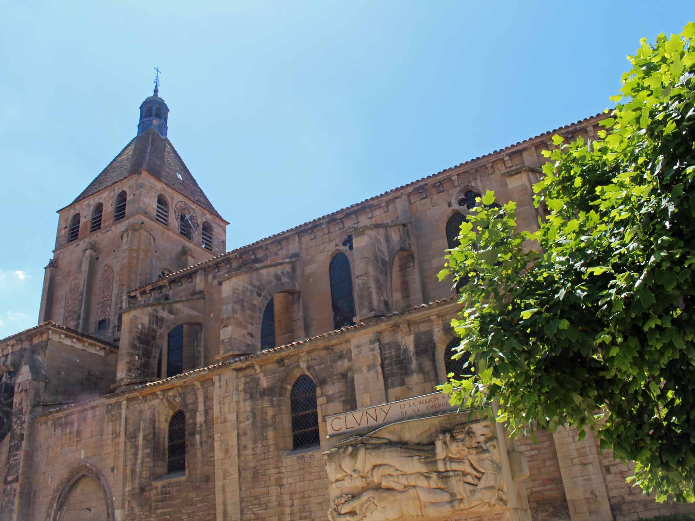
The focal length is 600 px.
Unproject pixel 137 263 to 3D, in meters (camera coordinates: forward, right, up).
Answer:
(26.82, -9.46, -0.12)

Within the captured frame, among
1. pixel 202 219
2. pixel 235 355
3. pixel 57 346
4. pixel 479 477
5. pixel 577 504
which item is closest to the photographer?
pixel 479 477

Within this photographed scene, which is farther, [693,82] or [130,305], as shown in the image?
[130,305]

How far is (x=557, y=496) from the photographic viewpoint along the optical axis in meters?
11.7

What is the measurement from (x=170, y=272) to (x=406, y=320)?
1762 centimetres

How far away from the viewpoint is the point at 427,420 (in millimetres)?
8896

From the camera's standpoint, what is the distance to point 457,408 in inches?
351

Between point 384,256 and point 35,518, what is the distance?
1341cm

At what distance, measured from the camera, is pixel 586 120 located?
1578 centimetres

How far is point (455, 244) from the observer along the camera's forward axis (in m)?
17.7

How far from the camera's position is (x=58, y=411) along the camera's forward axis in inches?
747

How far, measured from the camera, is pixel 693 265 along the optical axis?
4.97 metres

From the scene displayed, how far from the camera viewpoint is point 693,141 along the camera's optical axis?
521 centimetres

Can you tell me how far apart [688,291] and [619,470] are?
7613 millimetres

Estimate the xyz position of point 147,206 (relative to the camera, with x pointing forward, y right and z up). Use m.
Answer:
(28.62, -9.64, 2.62)

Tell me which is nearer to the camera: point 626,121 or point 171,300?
point 626,121

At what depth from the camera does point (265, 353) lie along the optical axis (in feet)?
51.6

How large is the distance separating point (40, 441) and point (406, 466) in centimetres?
1529

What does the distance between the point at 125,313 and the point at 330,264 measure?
24.2 ft

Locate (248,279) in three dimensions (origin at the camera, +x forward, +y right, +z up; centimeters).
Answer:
(1850, -305, -58)

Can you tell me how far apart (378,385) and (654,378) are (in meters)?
8.31

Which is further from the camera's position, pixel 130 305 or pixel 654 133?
pixel 130 305

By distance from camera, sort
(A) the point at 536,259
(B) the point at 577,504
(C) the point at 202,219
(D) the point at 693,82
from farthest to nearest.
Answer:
1. (C) the point at 202,219
2. (B) the point at 577,504
3. (A) the point at 536,259
4. (D) the point at 693,82
